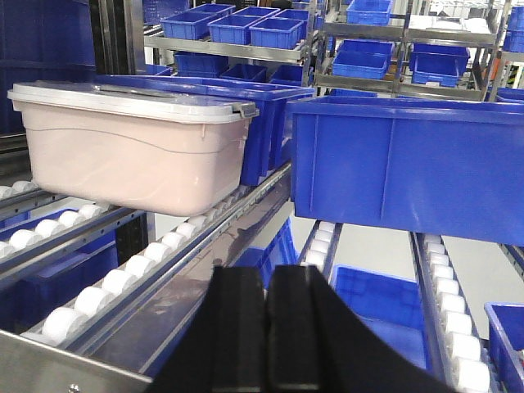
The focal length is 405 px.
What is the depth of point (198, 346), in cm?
8.1
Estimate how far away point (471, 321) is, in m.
0.37
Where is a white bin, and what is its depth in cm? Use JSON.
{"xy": [132, 148], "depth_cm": 50.6}
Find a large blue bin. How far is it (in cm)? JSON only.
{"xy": [405, 164], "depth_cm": 54.3}
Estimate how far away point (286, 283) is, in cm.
10.5
